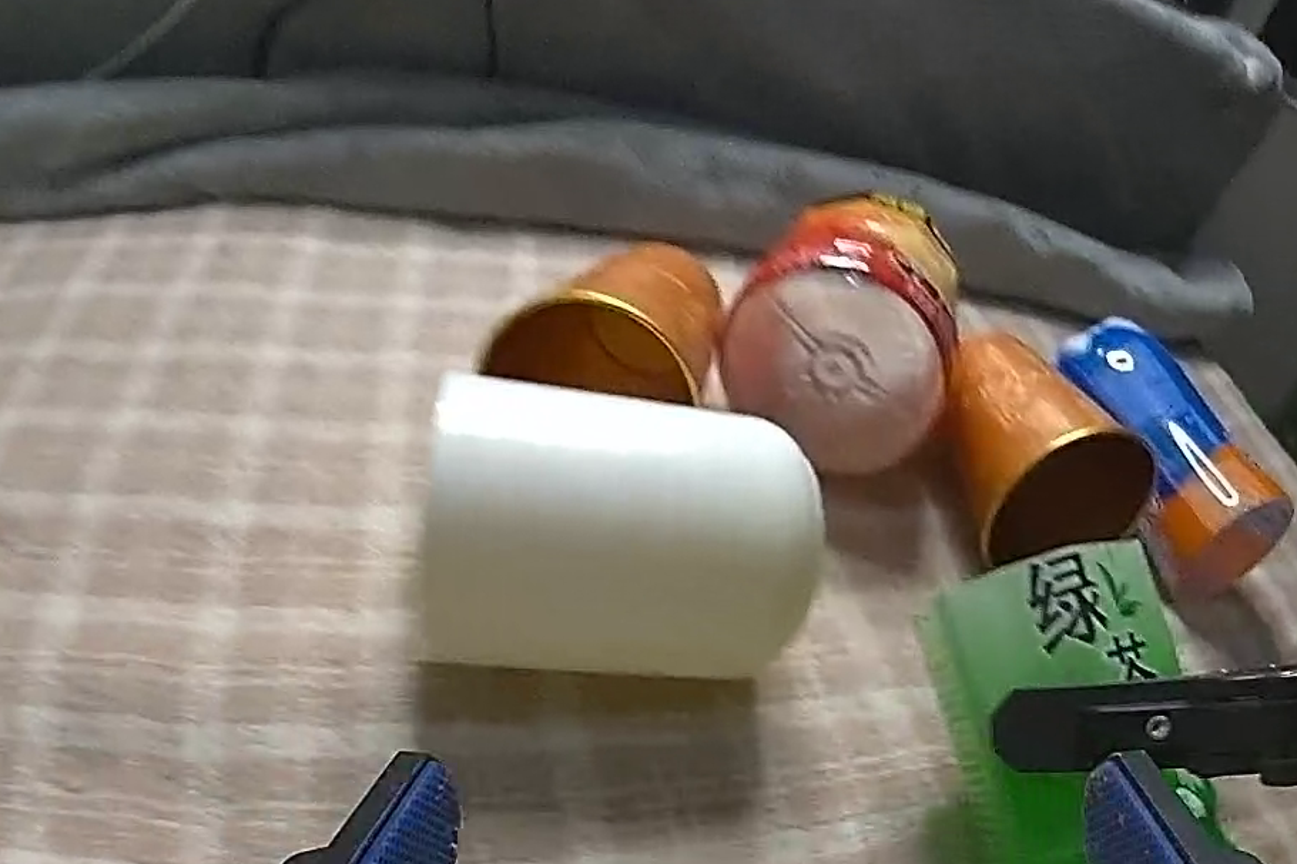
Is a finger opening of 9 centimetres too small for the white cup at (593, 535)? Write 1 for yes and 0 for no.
0

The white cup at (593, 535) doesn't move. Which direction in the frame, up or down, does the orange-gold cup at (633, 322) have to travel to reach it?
Down

